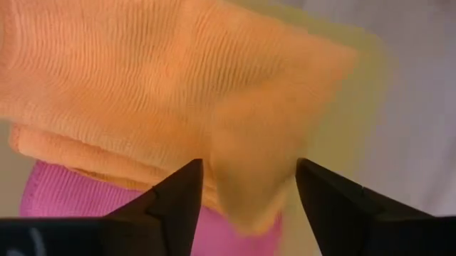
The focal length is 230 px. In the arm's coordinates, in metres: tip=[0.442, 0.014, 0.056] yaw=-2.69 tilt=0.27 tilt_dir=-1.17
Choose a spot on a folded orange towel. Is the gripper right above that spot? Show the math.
Folded orange towel: at (164, 92)
Where the gripper would land: (247, 161)
Offset right in the image ≈ -0.047 m
Offset up in the image ≈ 0.039 m
Image right, in the arm's axes = (cos(yaw), sin(yaw)) = (cos(-2.69), sin(-2.69)) = (-0.900, -0.436)
Image up, in the arm's axes = (-sin(yaw), cos(yaw)) = (0.436, -0.900)
Move = offset right · image right + offset up · image up = -0.047 · (-0.900, -0.436) + 0.039 · (0.436, -0.900) = (0.059, -0.015) m
New position = tip + move = (0.442, 0.014) + (0.059, -0.015) = (0.501, -0.001) m
Distance to move = √(0.059² + (-0.015)²) = 0.061 m
Lined up (within 0.02 m)? 0.061 ≥ 0.02, so no
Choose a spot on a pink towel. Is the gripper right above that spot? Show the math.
Pink towel: at (64, 199)
Where the gripper would land: (247, 161)
Offset right in the image ≈ -0.109 m
Offset up in the image ≈ -0.024 m
Image right, in the arm's axes = (cos(yaw), sin(yaw)) = (cos(-2.69), sin(-2.69)) = (-0.900, -0.436)
Image up, in the arm's axes = (-sin(yaw), cos(yaw)) = (0.436, -0.900)
Move = offset right · image right + offset up · image up = -0.109 · (-0.900, -0.436) + (-0.024) · (0.436, -0.900) = (0.088, 0.069) m
New position = tip + move = (0.442, 0.014) + (0.088, 0.069) = (0.530, 0.083) m
Distance to move = √(0.088² + 0.069²) = 0.112 m
Lined up (within 0.02 m)? 0.112 ≥ 0.02, so no
